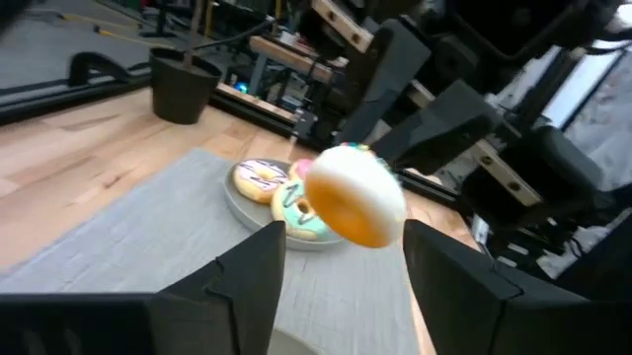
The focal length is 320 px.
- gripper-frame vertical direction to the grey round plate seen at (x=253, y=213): Down.
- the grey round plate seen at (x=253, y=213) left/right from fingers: 9.5 centimeters left.
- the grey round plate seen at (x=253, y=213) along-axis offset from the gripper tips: 27.5 centimeters.
